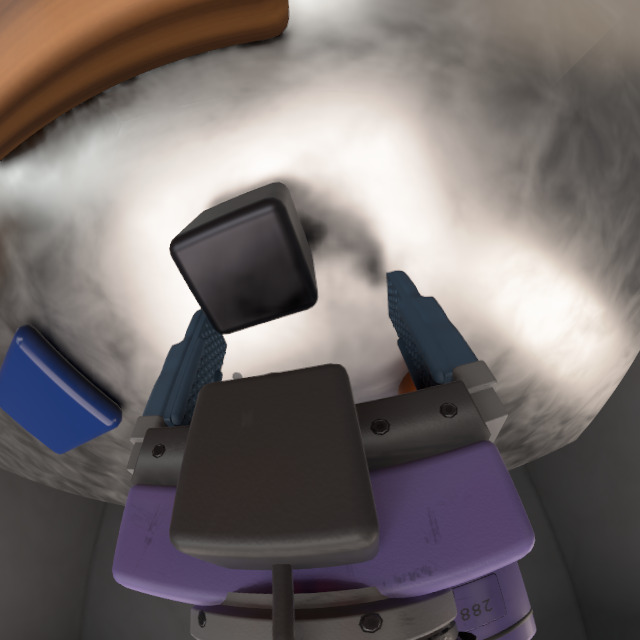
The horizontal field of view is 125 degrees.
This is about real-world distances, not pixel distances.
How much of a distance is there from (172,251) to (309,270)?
0.180ft

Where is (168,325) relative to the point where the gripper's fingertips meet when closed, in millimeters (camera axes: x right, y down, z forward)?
(-91, 9, 19)

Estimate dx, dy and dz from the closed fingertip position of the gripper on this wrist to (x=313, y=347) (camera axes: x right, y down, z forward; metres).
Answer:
(0.006, 0.024, 0.039)

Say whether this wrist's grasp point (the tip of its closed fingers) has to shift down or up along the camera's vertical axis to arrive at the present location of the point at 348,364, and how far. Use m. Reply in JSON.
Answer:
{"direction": "down", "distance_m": 0.037}

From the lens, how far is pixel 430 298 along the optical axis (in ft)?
0.398

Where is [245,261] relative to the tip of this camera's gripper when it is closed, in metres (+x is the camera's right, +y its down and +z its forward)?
(-0.017, -0.017, -0.053)

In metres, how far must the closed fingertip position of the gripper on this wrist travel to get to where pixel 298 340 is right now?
0.039

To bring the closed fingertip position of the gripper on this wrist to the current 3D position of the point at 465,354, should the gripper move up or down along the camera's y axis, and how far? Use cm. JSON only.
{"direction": "down", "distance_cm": 1.7}

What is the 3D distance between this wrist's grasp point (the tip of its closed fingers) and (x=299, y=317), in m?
0.024

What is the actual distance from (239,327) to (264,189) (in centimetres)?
6.1

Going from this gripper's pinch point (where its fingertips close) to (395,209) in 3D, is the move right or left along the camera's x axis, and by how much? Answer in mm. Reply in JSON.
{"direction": "right", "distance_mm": 51}

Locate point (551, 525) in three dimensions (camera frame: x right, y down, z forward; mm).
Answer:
(2096, 1861, 1578)

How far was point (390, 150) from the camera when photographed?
0.127 metres

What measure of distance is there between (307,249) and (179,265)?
2.29 inches

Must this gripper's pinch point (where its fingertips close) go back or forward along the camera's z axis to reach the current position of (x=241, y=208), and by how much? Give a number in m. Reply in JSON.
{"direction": "back", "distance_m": 0.061}

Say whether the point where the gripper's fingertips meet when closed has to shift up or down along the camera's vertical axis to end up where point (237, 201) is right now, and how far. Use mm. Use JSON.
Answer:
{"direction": "up", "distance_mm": 45}

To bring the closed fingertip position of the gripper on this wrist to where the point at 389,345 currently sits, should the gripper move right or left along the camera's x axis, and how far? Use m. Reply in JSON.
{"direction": "right", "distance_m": 0.059}

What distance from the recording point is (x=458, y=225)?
153 mm

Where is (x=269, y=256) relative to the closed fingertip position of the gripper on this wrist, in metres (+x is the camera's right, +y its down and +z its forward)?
(-0.008, -0.018, -0.053)

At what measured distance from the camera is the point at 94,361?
0.625 ft
